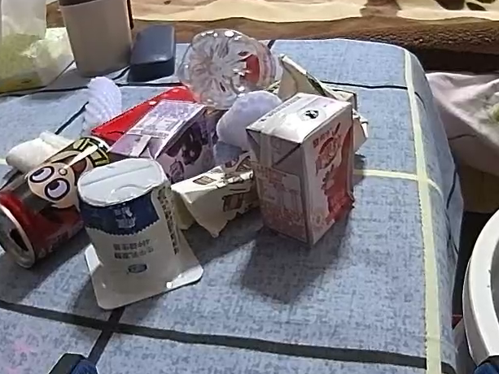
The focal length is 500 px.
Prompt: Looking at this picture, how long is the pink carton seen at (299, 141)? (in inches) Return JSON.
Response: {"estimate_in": 3.2}

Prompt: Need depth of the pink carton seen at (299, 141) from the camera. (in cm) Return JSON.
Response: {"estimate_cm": 24.3}

